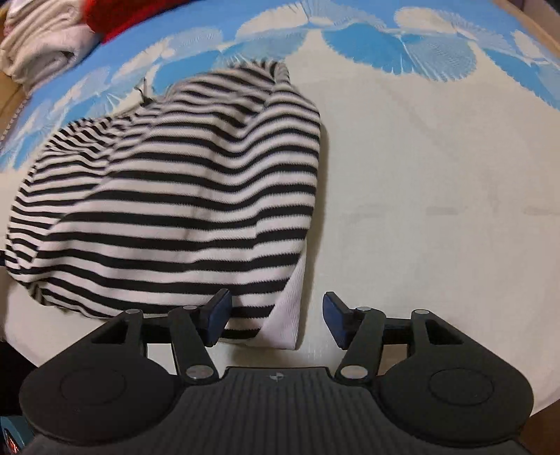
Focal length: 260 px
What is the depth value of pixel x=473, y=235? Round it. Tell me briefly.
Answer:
Approximately 17 centimetres.
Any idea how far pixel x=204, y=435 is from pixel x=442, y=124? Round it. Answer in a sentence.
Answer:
It's about 29 centimetres.
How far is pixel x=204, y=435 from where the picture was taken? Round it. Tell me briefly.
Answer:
Looks like 4 centimetres.
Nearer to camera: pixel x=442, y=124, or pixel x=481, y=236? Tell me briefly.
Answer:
Should be pixel x=481, y=236.
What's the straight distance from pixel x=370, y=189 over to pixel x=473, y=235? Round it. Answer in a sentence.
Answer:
I'd say 10 centimetres.
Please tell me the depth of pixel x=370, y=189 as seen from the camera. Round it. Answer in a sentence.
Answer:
I'd say 20 centimetres.
